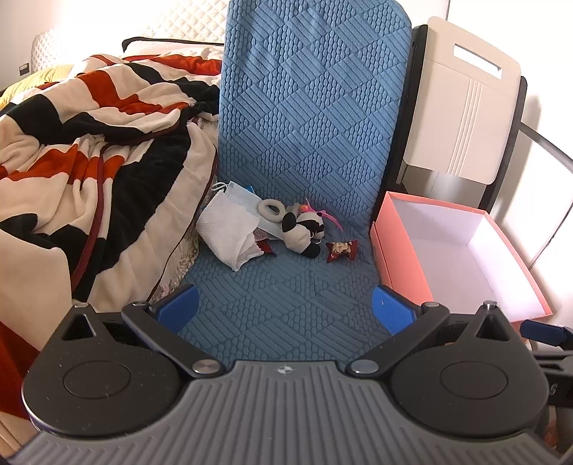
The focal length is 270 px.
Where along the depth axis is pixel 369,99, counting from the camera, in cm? 46.0 centimeters
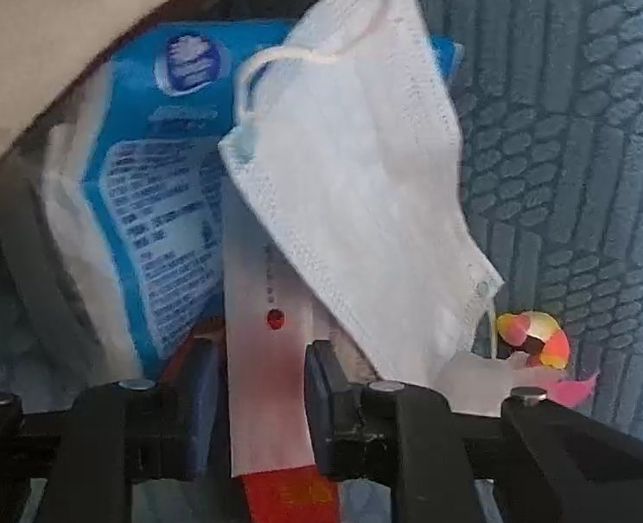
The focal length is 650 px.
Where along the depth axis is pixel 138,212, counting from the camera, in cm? 15.3 centimeters
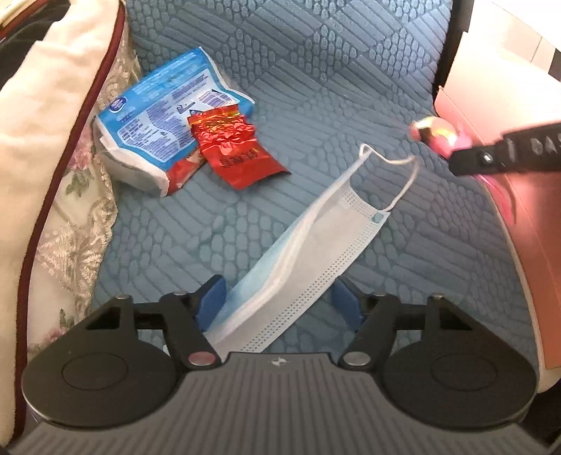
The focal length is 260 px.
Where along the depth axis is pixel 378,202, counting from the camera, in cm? 20.3 centimeters
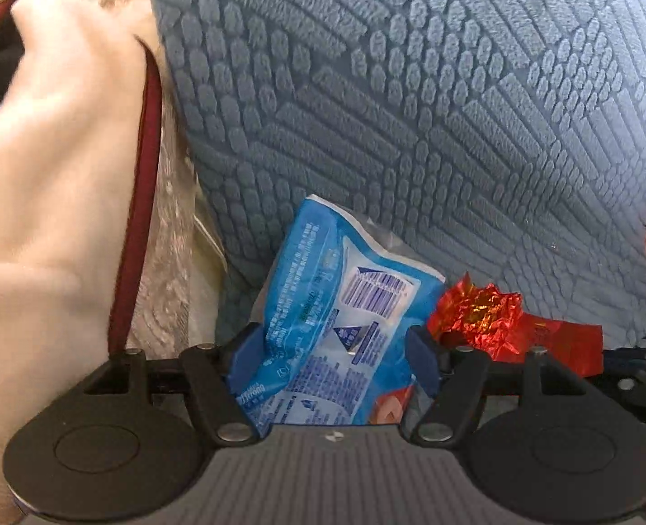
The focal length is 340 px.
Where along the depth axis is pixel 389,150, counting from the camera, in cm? 15.4 centimeters
